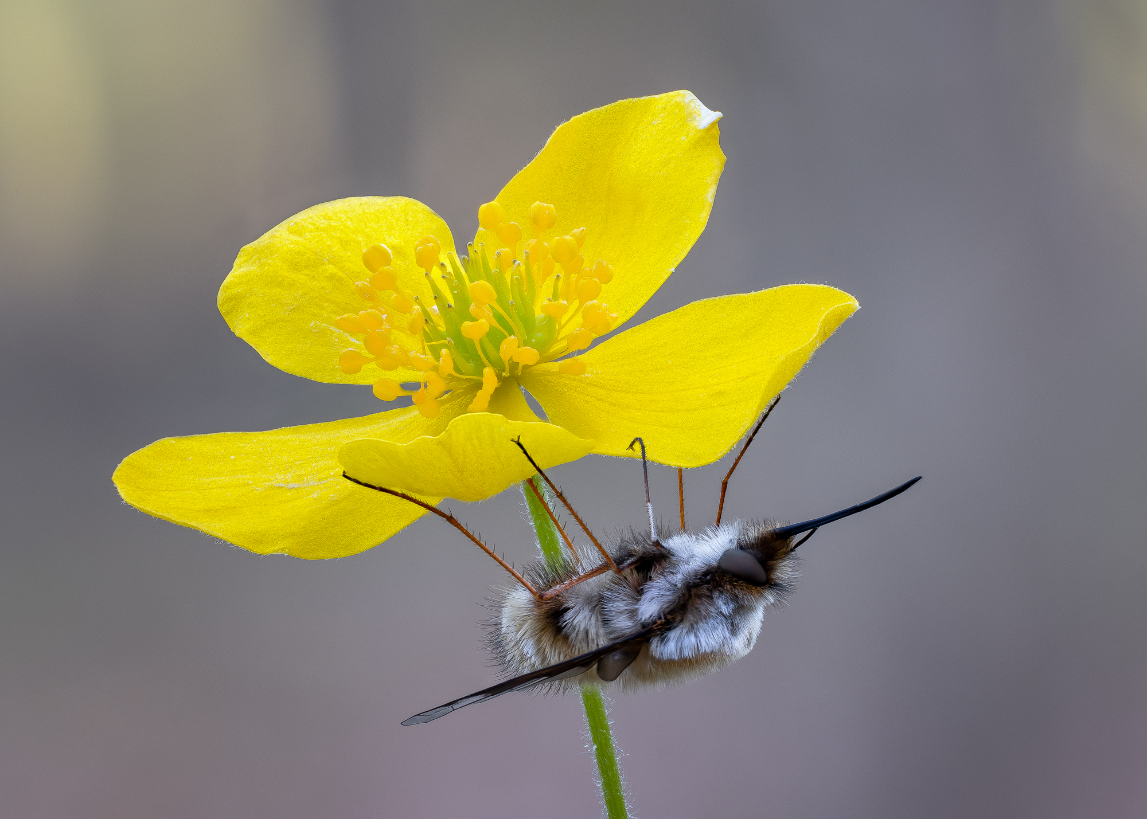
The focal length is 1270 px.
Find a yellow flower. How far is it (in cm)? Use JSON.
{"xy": [487, 339], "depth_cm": 4.1}
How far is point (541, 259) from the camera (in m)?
0.042
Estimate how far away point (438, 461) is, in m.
0.034
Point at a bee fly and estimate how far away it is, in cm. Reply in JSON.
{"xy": [638, 596], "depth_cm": 3.7}
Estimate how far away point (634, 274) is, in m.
0.044
